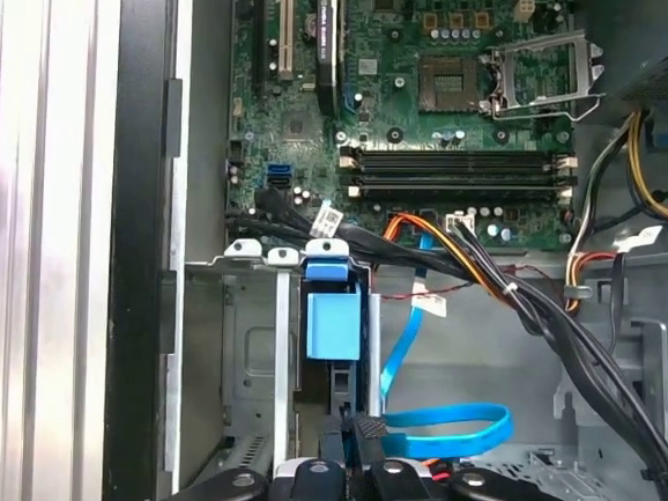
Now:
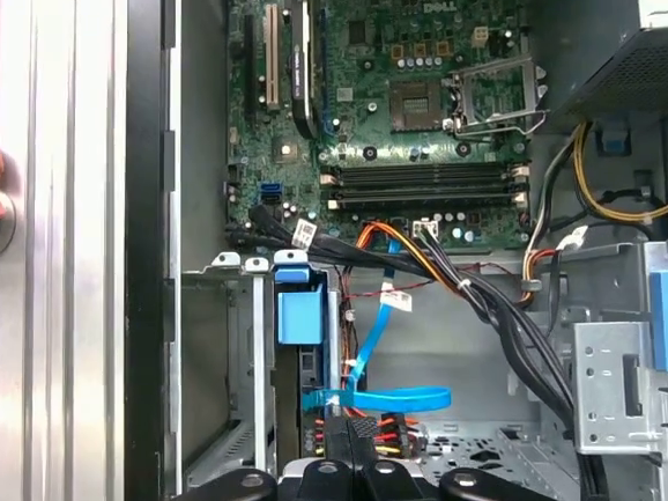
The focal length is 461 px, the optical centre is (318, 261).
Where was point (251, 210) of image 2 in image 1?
[257, 193]
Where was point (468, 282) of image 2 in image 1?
[515, 287]
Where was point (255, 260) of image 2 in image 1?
[281, 251]
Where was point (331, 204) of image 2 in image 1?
[352, 190]
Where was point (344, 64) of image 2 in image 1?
[368, 31]
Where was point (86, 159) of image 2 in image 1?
[60, 127]
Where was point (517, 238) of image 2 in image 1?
[557, 239]
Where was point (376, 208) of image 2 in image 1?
[401, 198]
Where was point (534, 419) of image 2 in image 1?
[567, 442]
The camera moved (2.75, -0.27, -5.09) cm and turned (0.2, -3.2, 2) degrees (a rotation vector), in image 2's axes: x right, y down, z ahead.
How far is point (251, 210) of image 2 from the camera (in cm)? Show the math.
In image 1: (257, 193)
Lens distortion: small
Corrected for the turn = (257, 193) rotated by (-0.2, 3.2, -2) degrees = (281, 197)
Parallax in x = 281 - 251 = 30 px
Pixels from centre = 281 - 318 = -37 px
Depth = (focal length × move right - pixels from centre × move ahead) / parallax = (461 × 2.75 - (-37) × (-5.09)) / 30 = (1267.75 - 188.33) / 30 = 1079.42 / 30 = 36.0 cm
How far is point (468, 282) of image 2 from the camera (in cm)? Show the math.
In image 1: (515, 287)
Lens distortion: small
Corrected for the turn = (515, 287) rotated by (-0.2, 3.2, -2) degrees = (547, 282)
Parallax in x = 547 - 468 = 79 px
Pixels from centre = 547 - 318 = 229 px
Depth = (focal length × move right - pixels from centre × move ahead) / parallax = (461 × 2.75 - 229 × (-5.09)) / 79 = (1267.75 - (-1165.61)) / 79 = 2433.36 / 79 = 30.8 cm
